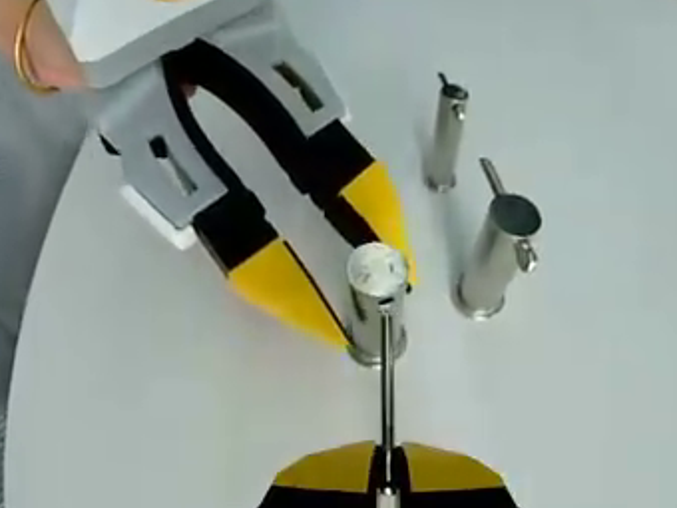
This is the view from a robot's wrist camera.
Q: What is the depth separation between the spot at pixel 460,228 and the spot at pixel 66,100, the farther of the two?
(A) 15.6 cm
(B) 2.1 cm
(C) 8.0 cm
(D) 4.0 cm
A: (C)
Q: The spot at pixel 140,68 to the spot at pixel 66,100, how far?
(A) 99.8 cm
(B) 204.1 cm
(C) 48.9 cm
(D) 23.9 cm
A: (D)
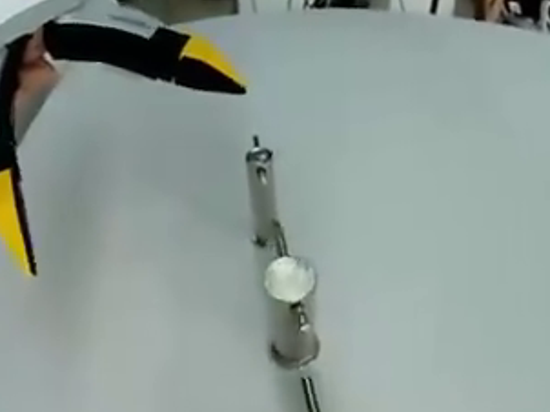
Q: What is the depth separation between the spot at pixel 210,319 and the spot at pixel 224,35, the farther of the two?
(A) 13.9 cm
(B) 27.5 cm
A: (B)
Q: The spot at pixel 210,319 to the spot at pixel 188,283, how far?
(A) 5.5 cm
(B) 2.8 cm
A: (B)
